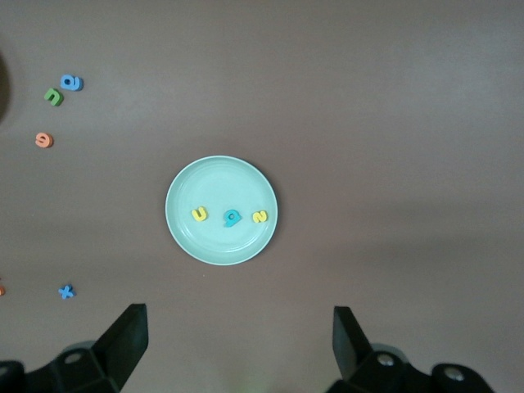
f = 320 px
Question: Which gripper-frame move puts the fingers right at the blue plate at (223, 184)?
[A] 59 millimetres right, then 36 millimetres up, then 412 millimetres forward
[B] 59 millimetres right, then 36 millimetres down, then 412 millimetres forward
[C] 59 millimetres left, then 36 millimetres up, then 412 millimetres forward
[D] 59 millimetres left, then 36 millimetres down, then 412 millimetres forward
Answer: [C] 59 millimetres left, then 36 millimetres up, then 412 millimetres forward

